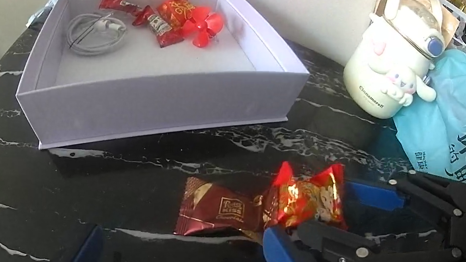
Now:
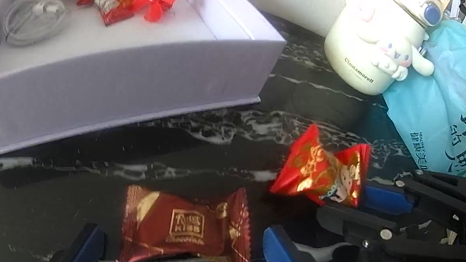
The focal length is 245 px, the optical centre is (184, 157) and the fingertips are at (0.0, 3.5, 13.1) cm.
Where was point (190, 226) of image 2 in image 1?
[234, 209]
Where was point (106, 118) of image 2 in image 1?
[166, 125]
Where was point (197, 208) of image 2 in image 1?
[239, 198]
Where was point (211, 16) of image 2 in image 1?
[250, 46]
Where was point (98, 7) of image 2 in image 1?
[153, 28]
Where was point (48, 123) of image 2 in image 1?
[119, 124]
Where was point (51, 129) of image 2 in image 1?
[121, 130]
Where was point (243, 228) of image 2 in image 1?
[273, 213]
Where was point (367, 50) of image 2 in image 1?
[378, 79]
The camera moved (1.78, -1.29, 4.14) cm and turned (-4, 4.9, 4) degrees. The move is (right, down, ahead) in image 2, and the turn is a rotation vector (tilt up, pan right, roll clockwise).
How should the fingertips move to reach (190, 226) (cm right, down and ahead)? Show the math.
In image 1: (234, 209)
Lens distortion: small
Corrected for the turn = (234, 209) rotated by (4, -4.9, -4) degrees = (215, 188)
Disparity in y = 188 − 226 = -38 px
Pixels from centre = 188 − 157 = 31 px
Depth = (focal length × move down − pixels from centre × move ahead) ÷ disparity = (245 × (-1.29) − 31 × 4.14) ÷ (-38) = (-316.05 − 128.34) ÷ (-38) = -444.39 ÷ (-38) = 11.7 cm
Right of the camera = (x − centre x) × depth ÷ focal length = (190 − 184) × 11.7 ÷ 245 = 0.3 cm
Down from the camera = (y − centre y) × depth ÷ focal length = (226 − 157) × 11.7 ÷ 245 = 3.3 cm
From the fingertips = (right, down, depth) − fingertips = (0.3, 3.3, 11.7) − (0.0, 3.5, 13.1) = (0.3, -0.2, -1.4) cm
Would closing now pinch that exact spot? yes
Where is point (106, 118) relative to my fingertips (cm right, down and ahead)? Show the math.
In image 1: (166, 125)
Lens distortion: too large to triangulate
Depth ≈ 14.5 cm
Right of the camera ≈ -4.8 cm
Down from the camera ≈ -2.4 cm
From the fingertips = (right, down, depth) − fingertips = (-4.8, -2.4, 14.5) − (0.0, 3.5, 13.1) = (-4.8, -5.9, 1.4) cm
Would closing now pinch that exact spot? no
